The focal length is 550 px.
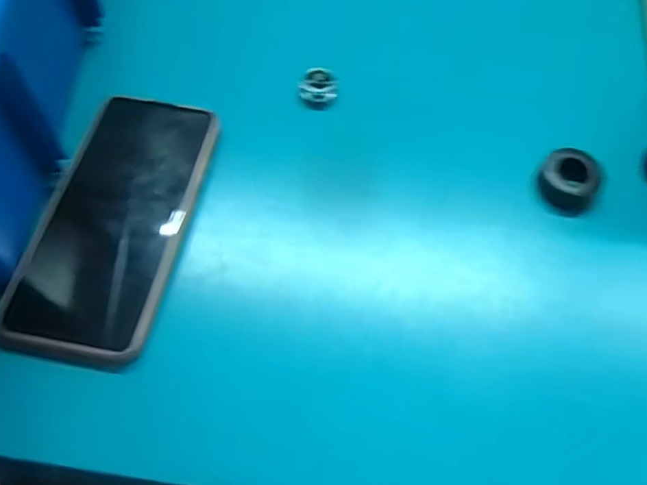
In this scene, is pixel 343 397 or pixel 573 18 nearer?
pixel 343 397

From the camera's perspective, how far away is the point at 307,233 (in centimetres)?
33.4

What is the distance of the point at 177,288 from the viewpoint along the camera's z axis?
311 millimetres

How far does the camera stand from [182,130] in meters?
0.355

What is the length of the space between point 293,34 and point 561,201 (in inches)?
10.49

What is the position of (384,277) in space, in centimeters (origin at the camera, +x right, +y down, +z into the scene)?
(3.6, 2.0, 32.3)

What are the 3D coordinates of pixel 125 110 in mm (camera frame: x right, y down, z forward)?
(-129, -86, 359)

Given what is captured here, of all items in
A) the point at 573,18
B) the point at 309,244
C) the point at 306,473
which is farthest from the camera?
the point at 573,18

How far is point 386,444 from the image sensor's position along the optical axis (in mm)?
307

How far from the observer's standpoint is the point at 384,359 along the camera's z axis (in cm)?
31.3

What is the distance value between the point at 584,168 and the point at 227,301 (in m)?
0.234

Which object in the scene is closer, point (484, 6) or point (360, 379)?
point (360, 379)

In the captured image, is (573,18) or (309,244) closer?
(309,244)

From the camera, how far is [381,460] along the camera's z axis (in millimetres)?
304

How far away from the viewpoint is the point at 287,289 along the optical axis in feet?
1.047

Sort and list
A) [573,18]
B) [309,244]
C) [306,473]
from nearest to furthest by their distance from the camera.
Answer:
[306,473] < [309,244] < [573,18]

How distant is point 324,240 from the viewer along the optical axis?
1.089 feet

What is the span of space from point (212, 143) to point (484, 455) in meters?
0.249

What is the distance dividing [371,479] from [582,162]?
9.06 inches

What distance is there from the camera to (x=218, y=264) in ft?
1.047

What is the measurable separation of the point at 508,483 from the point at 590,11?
0.369 meters

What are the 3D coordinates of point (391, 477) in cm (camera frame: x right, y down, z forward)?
(3.7, 13.0, 30.3)

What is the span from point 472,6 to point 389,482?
1.291 feet
